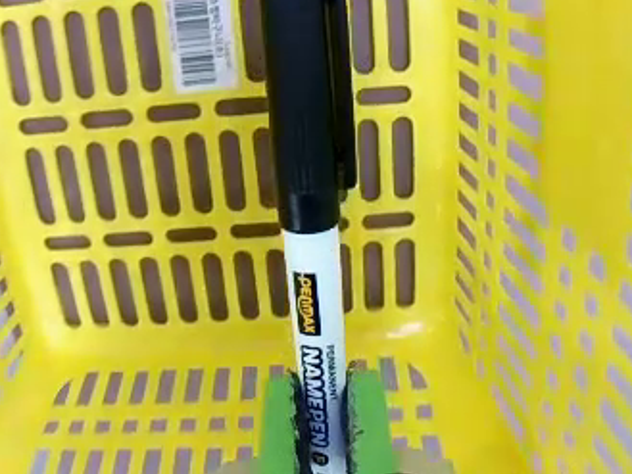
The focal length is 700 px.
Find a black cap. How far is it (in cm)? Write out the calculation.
Position in the image: (304, 4)
Edge pixels: (267, 100), (350, 93)
Size in the image = sqrt((350 - 267)^2 + (100 - 93)^2) = 83 px
Real size ≈ 1.4 cm
Distance = focal length * real size / size in the image = 700 * 1.4 / 83 = 11.8 cm
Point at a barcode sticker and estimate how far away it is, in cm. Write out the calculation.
Position in the image: (200, 14)
Edge pixels: (171, 43), (233, 37)
Size in the image = sqrt((233 - 171)^2 + (43 - 37)^2) = 62 px
Real size ≈ 2.4 cm
Distance = focal length * real size / size in the image = 700 * 2.4 / 62 = 27.1 cm
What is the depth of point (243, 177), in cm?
28.2
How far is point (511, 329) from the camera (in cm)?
22.3
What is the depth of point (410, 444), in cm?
25.4
